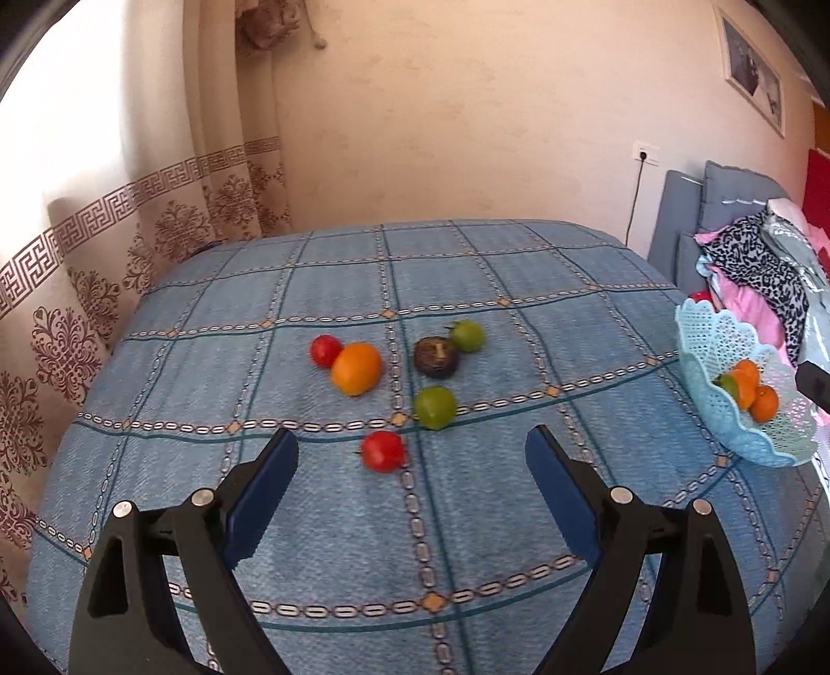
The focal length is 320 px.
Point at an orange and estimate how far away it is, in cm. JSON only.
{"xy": [358, 366], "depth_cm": 23.0}
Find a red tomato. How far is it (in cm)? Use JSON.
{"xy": [382, 448], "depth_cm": 18.5}
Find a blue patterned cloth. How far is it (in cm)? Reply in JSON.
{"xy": [442, 566], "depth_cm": 14.4}
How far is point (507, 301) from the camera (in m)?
0.335
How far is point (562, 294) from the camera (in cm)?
34.2
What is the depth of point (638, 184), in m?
1.054
